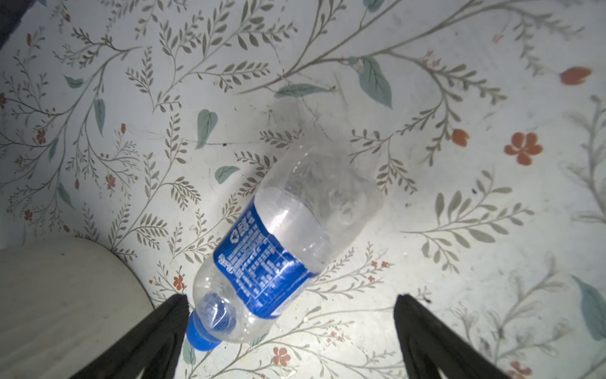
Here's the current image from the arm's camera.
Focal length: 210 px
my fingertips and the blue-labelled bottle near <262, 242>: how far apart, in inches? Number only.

1.2

